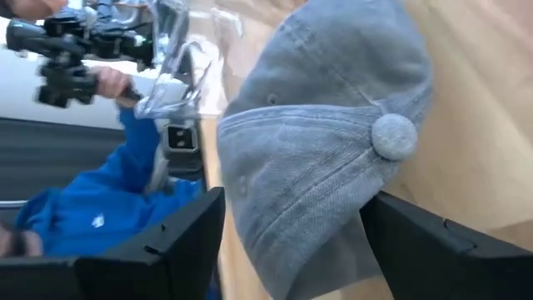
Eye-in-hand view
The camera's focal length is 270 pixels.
Does the top button near column 395, row 134 measure less than 3.6 cm from side to side?
A: No
B: Yes
B
